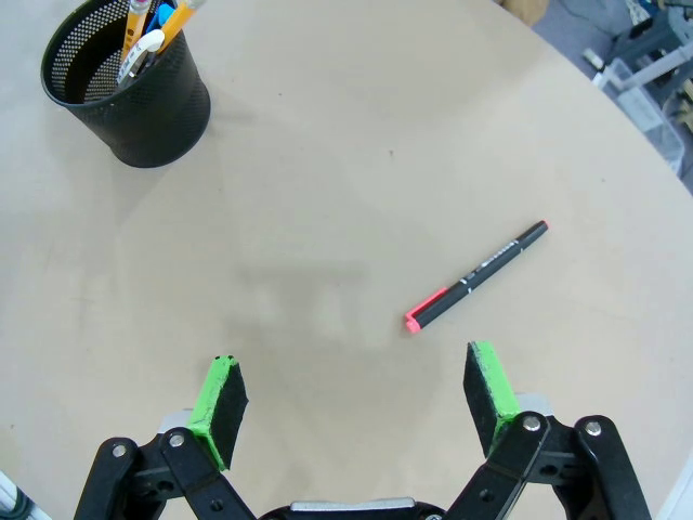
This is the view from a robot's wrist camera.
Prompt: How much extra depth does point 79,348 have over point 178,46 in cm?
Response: About 6.0 cm

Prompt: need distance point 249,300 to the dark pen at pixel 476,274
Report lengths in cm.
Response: About 14.7 cm

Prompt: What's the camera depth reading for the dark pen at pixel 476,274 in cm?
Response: About 24.9 cm

